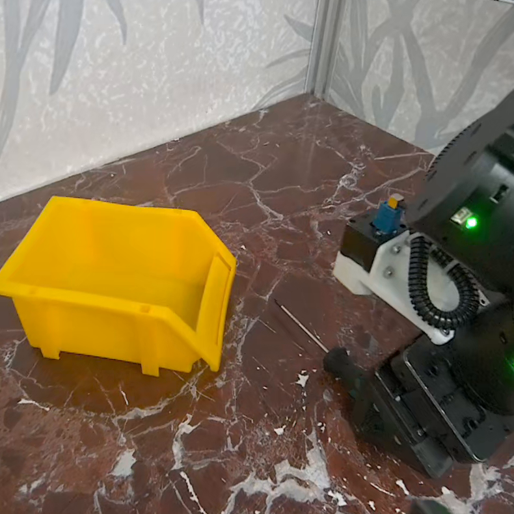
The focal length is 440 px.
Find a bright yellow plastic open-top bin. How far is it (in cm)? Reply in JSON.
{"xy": [116, 277], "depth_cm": 44.8}
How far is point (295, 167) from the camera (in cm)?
60.2
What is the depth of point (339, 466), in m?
0.32
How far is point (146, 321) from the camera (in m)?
0.32
